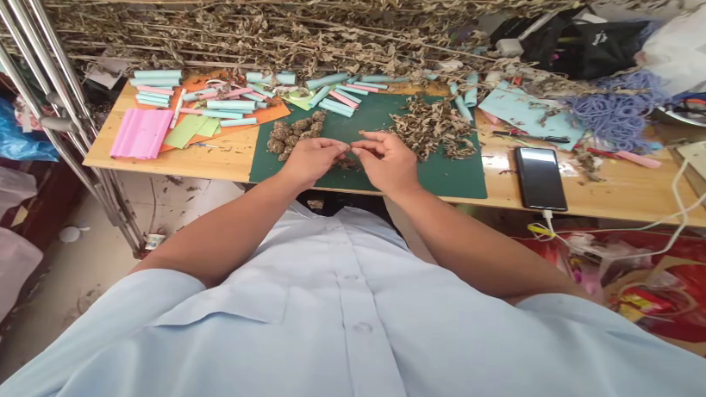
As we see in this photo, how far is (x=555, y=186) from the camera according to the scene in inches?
24.21

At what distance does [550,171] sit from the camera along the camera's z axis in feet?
2.02

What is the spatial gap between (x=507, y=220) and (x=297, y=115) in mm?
1296

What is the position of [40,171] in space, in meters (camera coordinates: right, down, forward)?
(-1.120, -0.112, 0.764)

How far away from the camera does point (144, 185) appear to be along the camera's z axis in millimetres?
1074

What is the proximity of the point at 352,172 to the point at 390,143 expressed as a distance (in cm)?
11.7

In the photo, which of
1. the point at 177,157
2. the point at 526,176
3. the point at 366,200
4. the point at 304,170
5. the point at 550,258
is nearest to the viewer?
the point at 304,170

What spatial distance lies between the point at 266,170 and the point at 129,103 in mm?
365

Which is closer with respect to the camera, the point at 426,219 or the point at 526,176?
the point at 426,219

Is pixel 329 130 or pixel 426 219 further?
pixel 329 130

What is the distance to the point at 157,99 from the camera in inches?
18.82

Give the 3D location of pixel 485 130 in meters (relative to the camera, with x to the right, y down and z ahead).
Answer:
(0.269, -0.190, 0.626)

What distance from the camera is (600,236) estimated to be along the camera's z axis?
1049mm

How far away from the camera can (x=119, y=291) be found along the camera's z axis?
264mm

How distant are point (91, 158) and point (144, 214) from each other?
75.8 centimetres

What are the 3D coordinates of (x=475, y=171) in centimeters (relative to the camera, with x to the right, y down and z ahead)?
(22.8, -7.4, 59.0)

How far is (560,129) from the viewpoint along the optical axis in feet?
2.13

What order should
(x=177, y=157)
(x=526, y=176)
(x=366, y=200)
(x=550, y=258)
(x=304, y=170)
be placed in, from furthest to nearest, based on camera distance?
(x=550, y=258), (x=366, y=200), (x=526, y=176), (x=177, y=157), (x=304, y=170)

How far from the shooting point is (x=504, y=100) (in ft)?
2.02

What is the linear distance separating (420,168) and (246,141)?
352 millimetres

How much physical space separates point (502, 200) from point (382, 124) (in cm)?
29.3

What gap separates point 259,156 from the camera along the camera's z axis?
50.3cm

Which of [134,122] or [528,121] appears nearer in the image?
[134,122]
